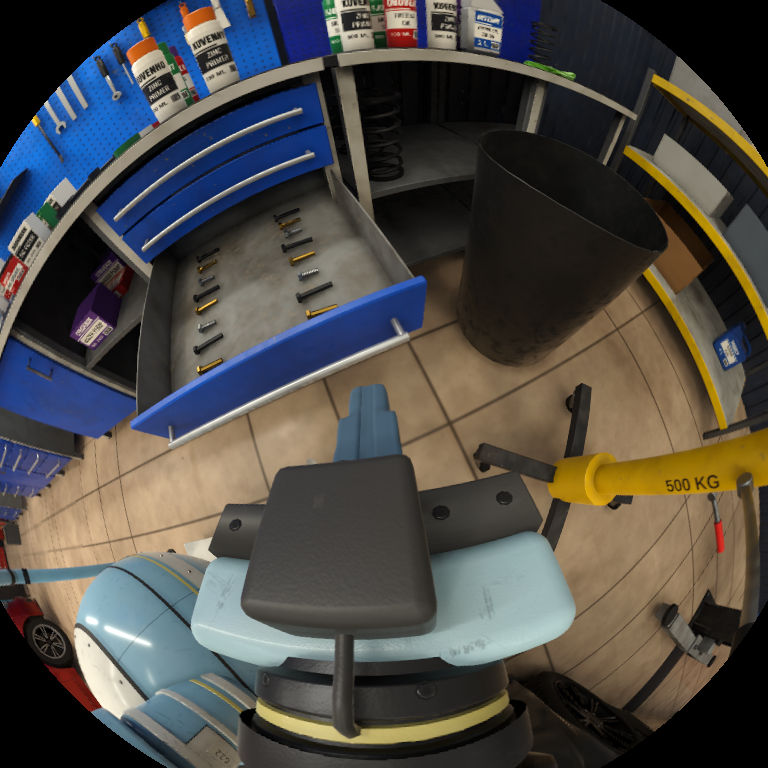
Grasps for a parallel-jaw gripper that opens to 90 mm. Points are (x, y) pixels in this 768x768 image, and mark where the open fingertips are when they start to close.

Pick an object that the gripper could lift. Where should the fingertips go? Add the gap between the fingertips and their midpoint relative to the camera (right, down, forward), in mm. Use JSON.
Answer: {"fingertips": [[296, 303], [336, 282]], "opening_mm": 87, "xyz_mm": [-130, -175, 478]}

